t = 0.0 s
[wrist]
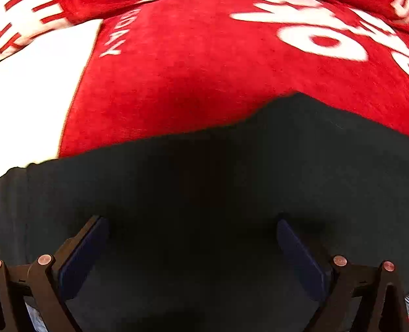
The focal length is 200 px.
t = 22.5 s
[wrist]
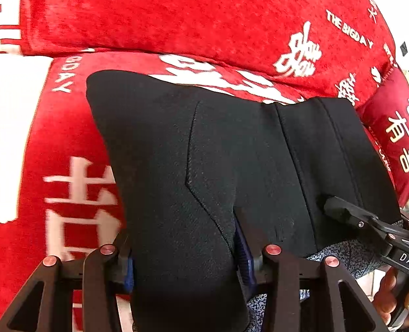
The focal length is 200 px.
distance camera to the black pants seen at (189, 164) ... 9.5 cm.
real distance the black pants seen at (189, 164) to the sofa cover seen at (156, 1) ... 35.7 cm.
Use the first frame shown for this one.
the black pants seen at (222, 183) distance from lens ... 11.6 cm.
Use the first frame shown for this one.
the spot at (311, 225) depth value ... 10.5 cm.
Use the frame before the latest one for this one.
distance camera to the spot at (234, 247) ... 10.6 cm.
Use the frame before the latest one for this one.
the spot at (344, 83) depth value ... 14.4 cm.
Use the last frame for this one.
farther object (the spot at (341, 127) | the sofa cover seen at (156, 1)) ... The sofa cover seen at (156, 1).
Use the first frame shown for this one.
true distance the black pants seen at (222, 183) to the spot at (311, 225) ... 6.0 cm.
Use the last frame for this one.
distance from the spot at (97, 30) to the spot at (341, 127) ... 42.4 cm.
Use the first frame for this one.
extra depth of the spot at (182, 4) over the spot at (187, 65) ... 5.1 cm.
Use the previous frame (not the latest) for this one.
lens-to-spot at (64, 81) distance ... 19.1 cm.
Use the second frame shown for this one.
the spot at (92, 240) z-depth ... 16.6 cm.
